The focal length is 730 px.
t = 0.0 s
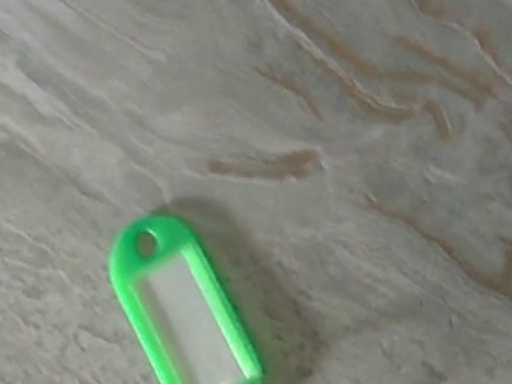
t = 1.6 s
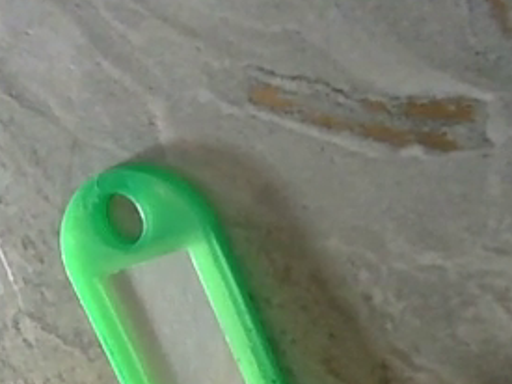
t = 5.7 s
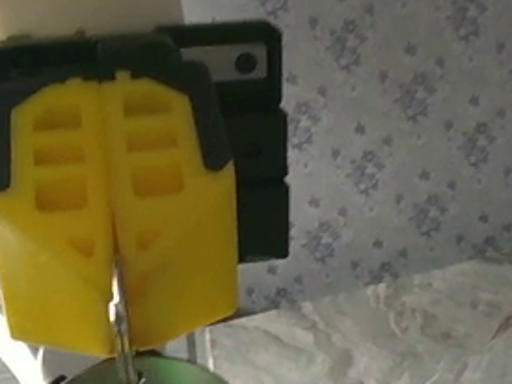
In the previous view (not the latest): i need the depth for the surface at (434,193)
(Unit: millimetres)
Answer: Approximately 74 millimeters.
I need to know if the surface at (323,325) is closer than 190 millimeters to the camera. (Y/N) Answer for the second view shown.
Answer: Y
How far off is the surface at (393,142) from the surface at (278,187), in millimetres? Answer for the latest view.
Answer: My estimate is 544 millimeters.
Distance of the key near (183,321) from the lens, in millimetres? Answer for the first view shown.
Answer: 155 millimeters or so.
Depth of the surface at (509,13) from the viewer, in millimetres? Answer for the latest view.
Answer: The depth is 703 millimeters.
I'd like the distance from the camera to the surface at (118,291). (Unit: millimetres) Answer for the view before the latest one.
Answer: Roughly 90 millimeters from the viewpoint.
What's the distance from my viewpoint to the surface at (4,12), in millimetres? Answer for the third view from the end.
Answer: Somewhere near 171 millimeters.
